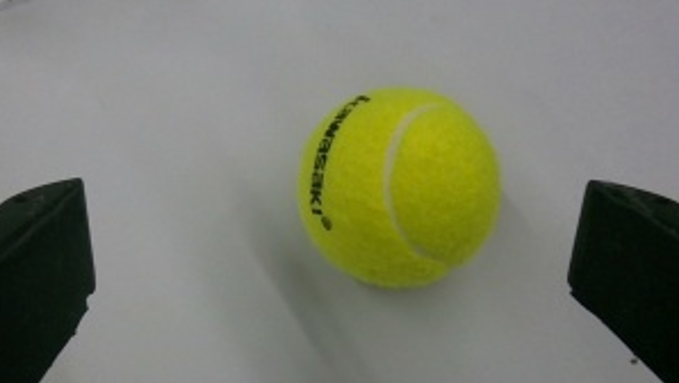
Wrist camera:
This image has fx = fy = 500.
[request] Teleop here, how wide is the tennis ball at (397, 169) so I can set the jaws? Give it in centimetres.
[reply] 5.9 centimetres
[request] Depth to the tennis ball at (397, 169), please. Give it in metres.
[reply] 0.137 metres
